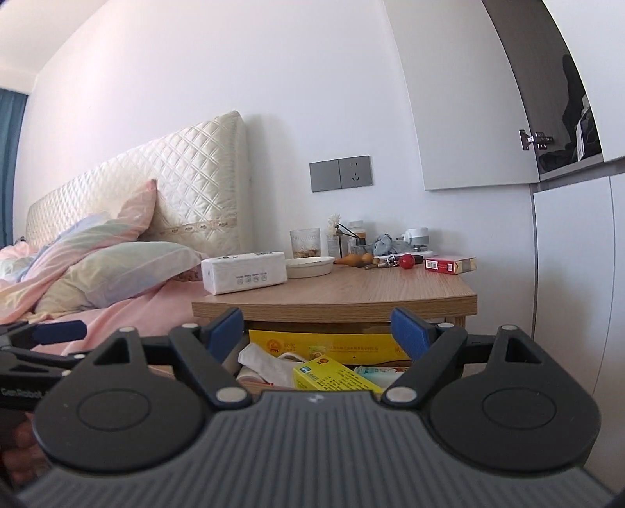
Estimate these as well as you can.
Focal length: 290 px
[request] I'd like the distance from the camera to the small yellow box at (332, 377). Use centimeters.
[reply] approx. 31cm
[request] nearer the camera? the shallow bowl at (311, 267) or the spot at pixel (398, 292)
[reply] the spot at pixel (398, 292)
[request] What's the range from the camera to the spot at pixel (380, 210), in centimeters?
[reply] approx. 77cm
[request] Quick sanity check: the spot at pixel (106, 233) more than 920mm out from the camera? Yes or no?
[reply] no
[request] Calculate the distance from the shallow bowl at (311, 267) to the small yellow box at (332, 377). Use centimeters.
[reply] approx. 28cm
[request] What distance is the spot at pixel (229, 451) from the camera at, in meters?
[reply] approx. 0.04m
